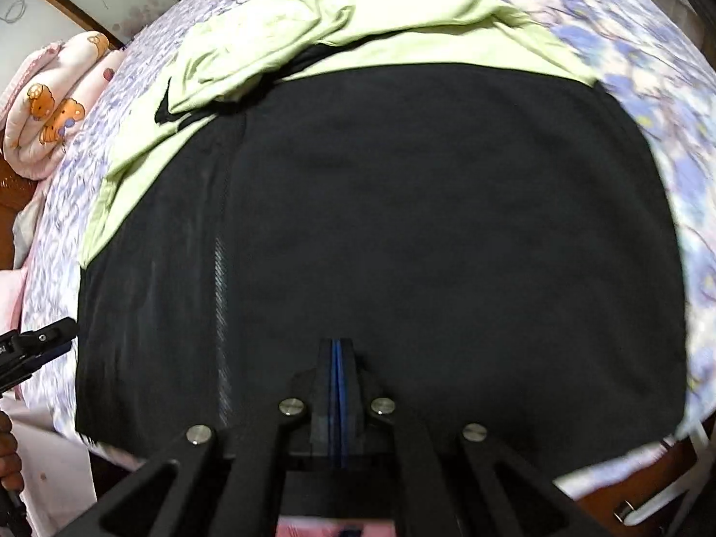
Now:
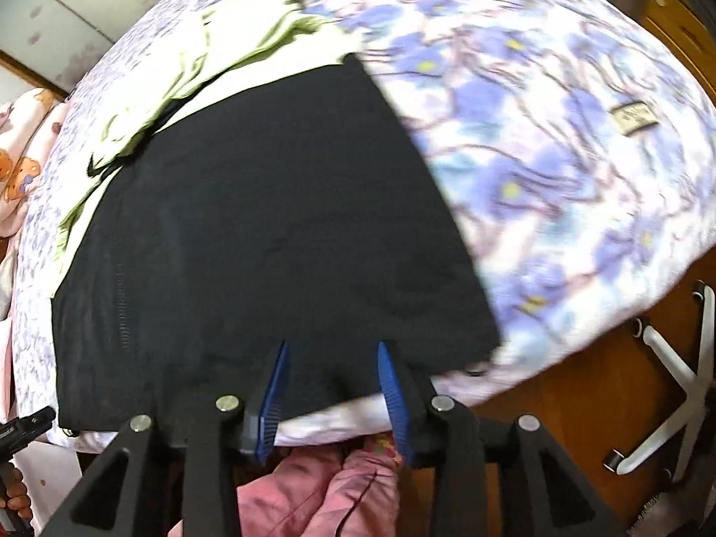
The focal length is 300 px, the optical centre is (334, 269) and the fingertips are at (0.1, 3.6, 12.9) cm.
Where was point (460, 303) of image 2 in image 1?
[679, 385]
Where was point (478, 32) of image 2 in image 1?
[676, 103]
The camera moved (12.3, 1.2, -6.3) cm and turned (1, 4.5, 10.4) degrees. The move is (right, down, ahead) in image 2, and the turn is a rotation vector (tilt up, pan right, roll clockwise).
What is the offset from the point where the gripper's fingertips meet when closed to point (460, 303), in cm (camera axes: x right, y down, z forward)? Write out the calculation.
In image 1: (679, 385)
Lens distortion: too large to triangulate
Estimated depth ≈ 14.3 cm
Right of the camera ≈ 6.5 cm
Down from the camera ≈ 1.8 cm
Offset = (right, down, depth) - fingertips = (6.5, 1.8, 14.3) - (0.1, 3.6, 12.9) = (6.4, -1.8, 1.4) cm
Between the fingers? no
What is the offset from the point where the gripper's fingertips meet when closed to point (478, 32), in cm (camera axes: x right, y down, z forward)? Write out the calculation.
In image 1: (676, 103)
Lens distortion: too large to triangulate
Estimated depth ≈ 16.3 cm
Right of the camera ≈ 11.7 cm
Down from the camera ≈ -19.2 cm
Offset = (right, down, depth) - fingertips = (11.7, -19.2, 16.3) - (0.1, 3.6, 12.9) = (11.6, -22.8, 3.4) cm
Between the fingers? no
